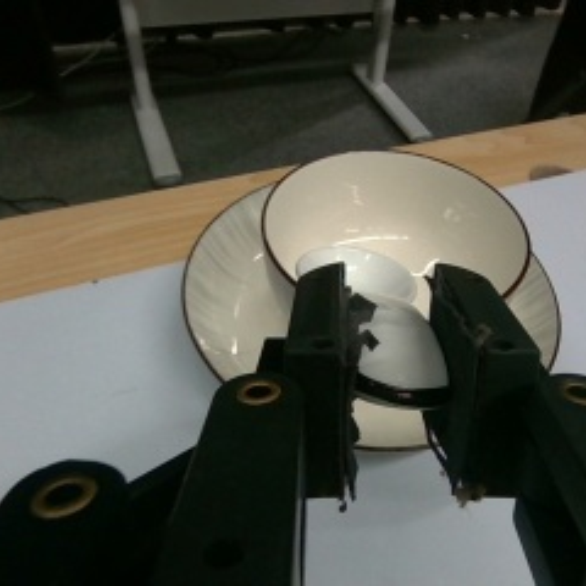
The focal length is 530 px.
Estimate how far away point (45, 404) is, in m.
0.237
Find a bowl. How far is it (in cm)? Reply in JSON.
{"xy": [394, 203], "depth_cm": 27.0}
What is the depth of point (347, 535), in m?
0.209
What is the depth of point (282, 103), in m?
1.754
